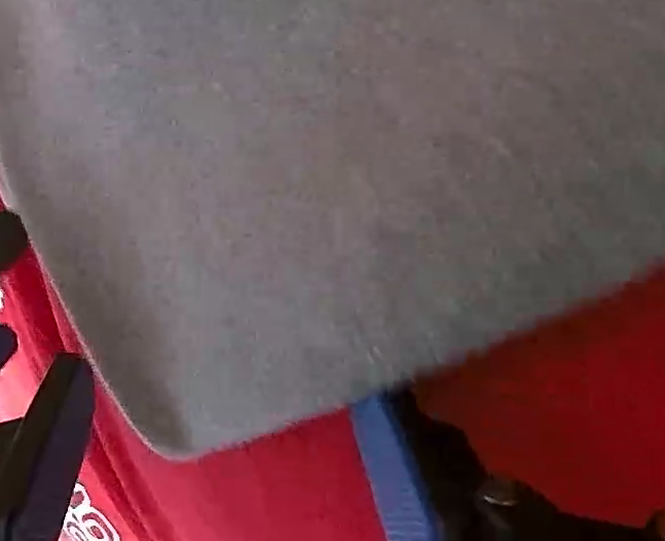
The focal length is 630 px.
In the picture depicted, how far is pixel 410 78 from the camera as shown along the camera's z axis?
9.0 cm

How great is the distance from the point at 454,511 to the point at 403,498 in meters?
0.01

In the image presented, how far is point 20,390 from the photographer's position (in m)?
0.45

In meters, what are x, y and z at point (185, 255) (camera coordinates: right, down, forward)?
(-0.033, -0.003, 0.142)

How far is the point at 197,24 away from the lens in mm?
110

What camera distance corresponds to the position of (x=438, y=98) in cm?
8.9

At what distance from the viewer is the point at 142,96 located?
0.422 ft

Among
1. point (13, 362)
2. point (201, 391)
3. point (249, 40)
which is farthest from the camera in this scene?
point (13, 362)

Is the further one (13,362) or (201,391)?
(13,362)

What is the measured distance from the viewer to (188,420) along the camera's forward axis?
0.17m

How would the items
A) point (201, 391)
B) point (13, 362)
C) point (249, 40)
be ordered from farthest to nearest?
point (13, 362) → point (201, 391) → point (249, 40)

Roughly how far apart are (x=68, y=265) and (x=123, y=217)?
35mm

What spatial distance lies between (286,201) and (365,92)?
0.03 metres

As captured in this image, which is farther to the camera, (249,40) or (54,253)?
(54,253)

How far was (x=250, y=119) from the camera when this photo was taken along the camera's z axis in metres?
0.11

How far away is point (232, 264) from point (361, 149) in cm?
4.4

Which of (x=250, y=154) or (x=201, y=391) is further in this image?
(x=201, y=391)

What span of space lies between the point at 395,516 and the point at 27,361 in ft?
1.25

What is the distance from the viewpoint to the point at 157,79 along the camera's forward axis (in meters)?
0.12

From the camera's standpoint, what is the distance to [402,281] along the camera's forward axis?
4.17 inches

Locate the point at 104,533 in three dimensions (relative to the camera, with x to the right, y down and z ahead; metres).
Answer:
(-0.169, 0.209, 0.442)

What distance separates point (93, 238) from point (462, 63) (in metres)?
0.12

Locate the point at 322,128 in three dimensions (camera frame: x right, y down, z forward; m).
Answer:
(-0.001, -0.023, 0.103)
